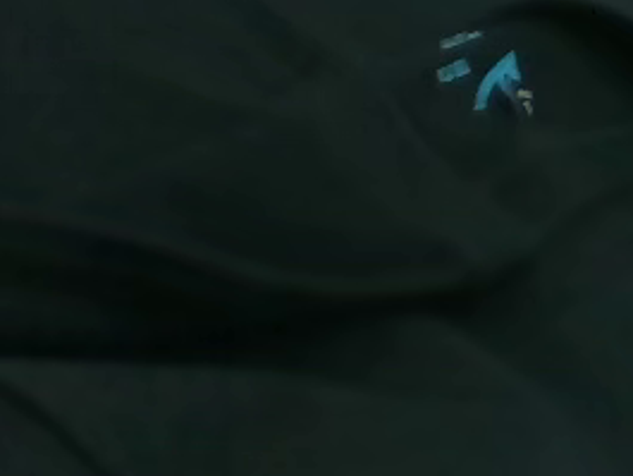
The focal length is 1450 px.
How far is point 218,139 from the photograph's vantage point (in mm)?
370

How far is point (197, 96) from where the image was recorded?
0.39 metres

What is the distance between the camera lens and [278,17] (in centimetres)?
43.7

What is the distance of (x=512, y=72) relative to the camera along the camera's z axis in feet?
1.44

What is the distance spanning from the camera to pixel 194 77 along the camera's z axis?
39.8 cm

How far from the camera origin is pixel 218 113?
15.14 inches

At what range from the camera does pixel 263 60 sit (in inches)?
16.28

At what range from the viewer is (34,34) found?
400 millimetres

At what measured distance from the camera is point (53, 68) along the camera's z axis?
38.7 cm
